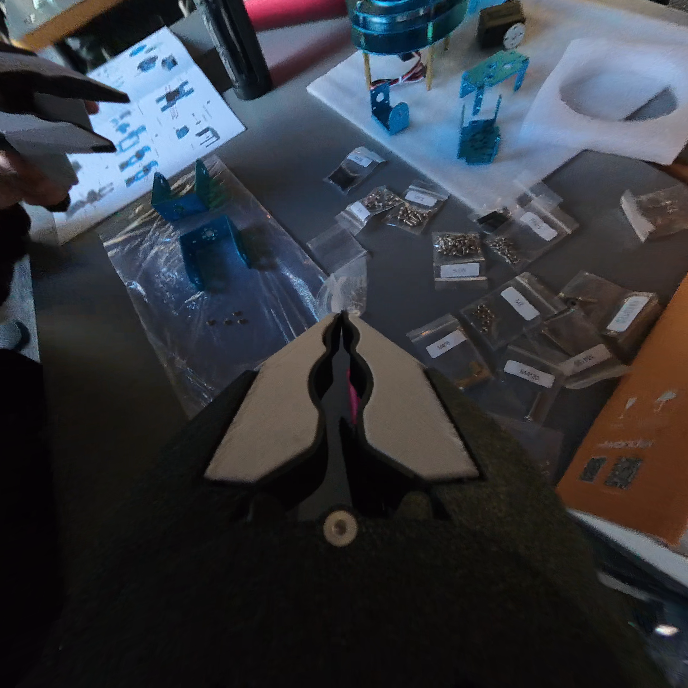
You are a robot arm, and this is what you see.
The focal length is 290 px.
Q1. Can you tell how far the orange box at 632,428 is from the camera? Use metres. Return JSON.
A1. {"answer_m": 0.143}

Q2. Depth ordering question: the nuts at 227,320 in front of the instruction sheet at 167,104 relative to the camera? Return JSON.
A2. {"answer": true}

Q3. What is the direct line distance between the surface at 479,48 and the nuts at 227,320? Use metres. Return JSON.
A3. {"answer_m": 0.419}

Q4. I need to know which is nearer the camera, the surface at 479,48 or the surface at 586,63. Return JSON.
A4. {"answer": "surface at 586,63"}

Q5. What's the depth of the surface at 197,346 in this frame? Use metres. Return JSON.
A5. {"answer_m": 0.273}

Q6. The surface at 132,185: less than 0.7 m from camera? Return JSON.
A6. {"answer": true}

Q7. From this vantage point, how far off is the surface at 239,118? Use metres. Return JSON.
A7. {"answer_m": 0.392}

Q8. depth from camera for the surface at 208,169
Use metres. Return JSON.
A8. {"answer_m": 0.366}

